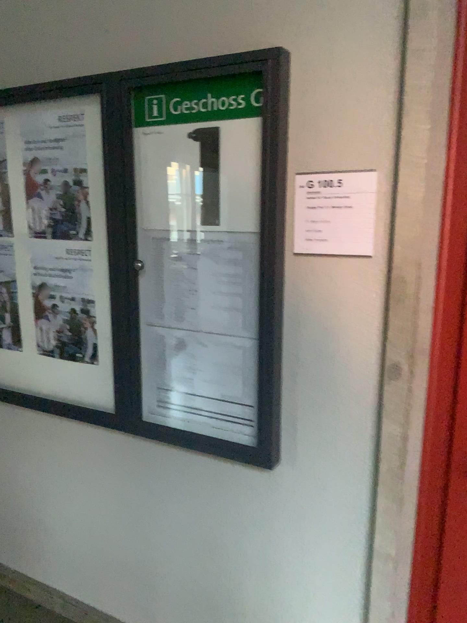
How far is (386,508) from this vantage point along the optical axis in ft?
4.46

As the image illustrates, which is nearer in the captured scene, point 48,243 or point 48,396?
point 48,243

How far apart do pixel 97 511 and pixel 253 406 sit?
0.85 metres

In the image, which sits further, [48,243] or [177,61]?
[48,243]

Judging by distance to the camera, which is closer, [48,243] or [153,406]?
[153,406]

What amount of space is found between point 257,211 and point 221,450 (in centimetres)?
71

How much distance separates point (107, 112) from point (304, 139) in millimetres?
653

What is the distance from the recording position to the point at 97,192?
1692 millimetres

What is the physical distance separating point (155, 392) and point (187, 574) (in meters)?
0.66

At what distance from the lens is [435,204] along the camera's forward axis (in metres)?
1.25

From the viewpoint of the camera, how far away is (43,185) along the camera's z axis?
1.79 m

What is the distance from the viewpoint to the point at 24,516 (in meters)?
2.17

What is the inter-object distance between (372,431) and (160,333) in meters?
0.70

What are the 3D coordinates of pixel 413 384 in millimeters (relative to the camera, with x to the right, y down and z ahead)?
(459, 202, 1314)

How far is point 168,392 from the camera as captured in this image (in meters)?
1.68

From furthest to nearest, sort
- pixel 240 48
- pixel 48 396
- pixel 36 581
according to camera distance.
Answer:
pixel 36 581, pixel 48 396, pixel 240 48

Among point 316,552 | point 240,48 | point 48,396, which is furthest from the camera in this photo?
point 48,396

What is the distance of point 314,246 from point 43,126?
104cm

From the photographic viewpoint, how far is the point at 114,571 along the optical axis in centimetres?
195

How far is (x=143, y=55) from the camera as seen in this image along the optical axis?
153cm

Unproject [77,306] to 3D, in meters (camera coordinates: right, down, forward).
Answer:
(-0.54, 0.01, 1.82)

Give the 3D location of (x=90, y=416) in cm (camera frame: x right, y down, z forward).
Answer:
(-50, 39, 181)

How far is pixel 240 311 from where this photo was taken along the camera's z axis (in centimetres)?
151
